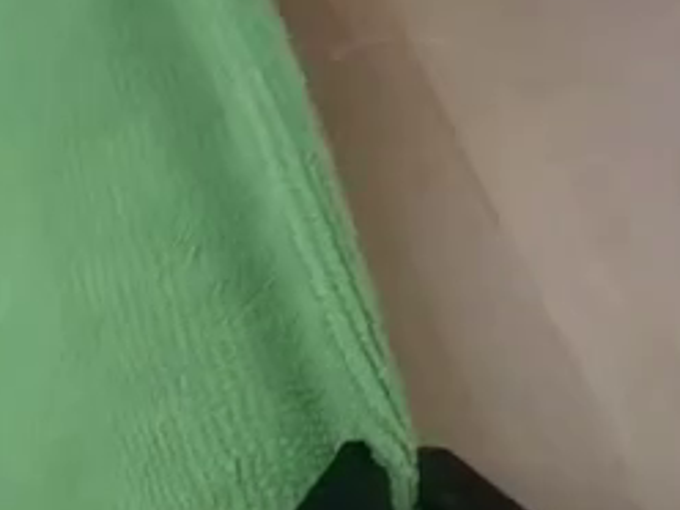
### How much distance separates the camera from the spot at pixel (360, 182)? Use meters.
0.15

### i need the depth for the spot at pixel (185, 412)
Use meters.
0.13

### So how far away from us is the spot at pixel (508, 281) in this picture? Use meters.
0.13

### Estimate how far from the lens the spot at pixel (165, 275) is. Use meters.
0.14

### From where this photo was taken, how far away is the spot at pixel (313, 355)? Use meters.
0.13

